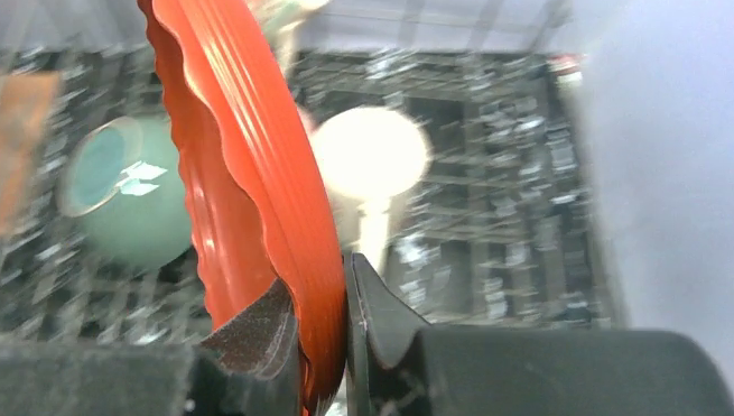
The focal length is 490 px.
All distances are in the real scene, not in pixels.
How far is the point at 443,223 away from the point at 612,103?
27.8cm

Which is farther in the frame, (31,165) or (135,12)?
(135,12)

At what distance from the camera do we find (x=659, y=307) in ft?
1.764

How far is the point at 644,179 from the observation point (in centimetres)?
57.0

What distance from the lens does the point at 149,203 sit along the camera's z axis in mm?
402

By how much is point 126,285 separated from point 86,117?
23.3 cm

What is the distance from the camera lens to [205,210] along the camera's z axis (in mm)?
186

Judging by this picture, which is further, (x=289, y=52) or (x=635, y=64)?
(x=635, y=64)

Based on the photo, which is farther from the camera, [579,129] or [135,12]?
[579,129]

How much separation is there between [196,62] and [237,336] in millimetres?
59

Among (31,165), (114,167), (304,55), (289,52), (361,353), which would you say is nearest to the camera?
(361,353)

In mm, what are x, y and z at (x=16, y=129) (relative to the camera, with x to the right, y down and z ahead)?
(-425, -95, 555)

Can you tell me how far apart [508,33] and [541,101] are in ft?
0.340

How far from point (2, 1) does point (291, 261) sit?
68.1cm

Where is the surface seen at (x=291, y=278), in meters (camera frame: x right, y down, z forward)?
(-0.016, 0.015, 0.104)

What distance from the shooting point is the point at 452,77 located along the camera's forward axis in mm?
670

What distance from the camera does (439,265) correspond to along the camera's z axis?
1.846 ft

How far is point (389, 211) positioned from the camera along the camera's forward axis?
43.0 cm

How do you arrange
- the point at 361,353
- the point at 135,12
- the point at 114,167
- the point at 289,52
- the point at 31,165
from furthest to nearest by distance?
the point at 135,12 → the point at 31,165 → the point at 289,52 → the point at 114,167 → the point at 361,353

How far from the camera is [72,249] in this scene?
519 mm

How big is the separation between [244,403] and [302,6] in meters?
0.482

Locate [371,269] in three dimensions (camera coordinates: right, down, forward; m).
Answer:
(0.001, 0.016, 0.126)

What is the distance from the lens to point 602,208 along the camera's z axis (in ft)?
2.043
